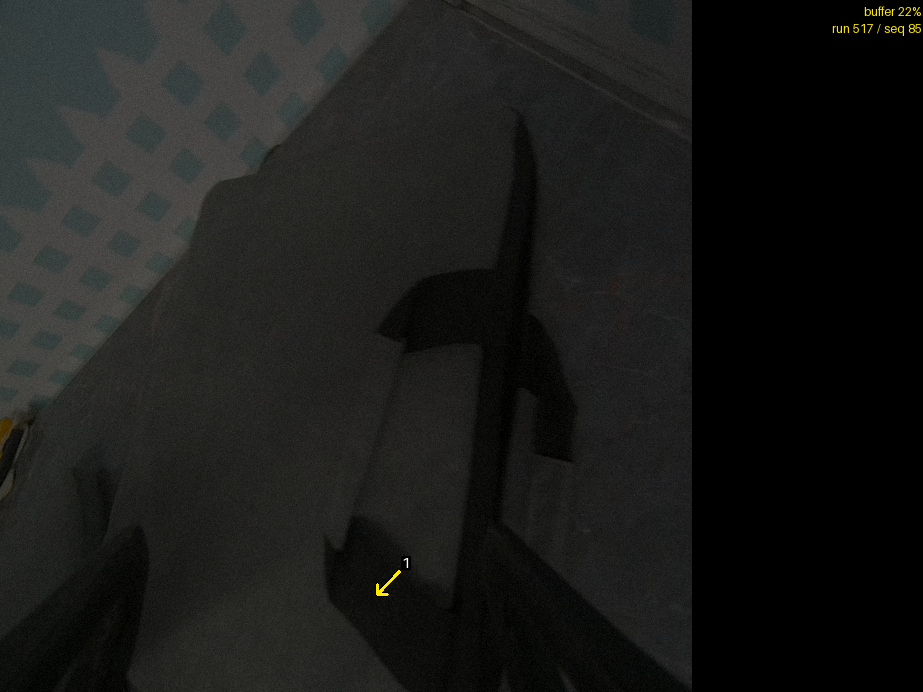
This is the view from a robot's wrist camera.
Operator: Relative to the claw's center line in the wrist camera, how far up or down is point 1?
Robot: You need 10.9 cm down.
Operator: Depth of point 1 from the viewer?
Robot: Its depth is about 19.7 cm.
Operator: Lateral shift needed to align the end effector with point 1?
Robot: Approximately 3.0 cm to the right.
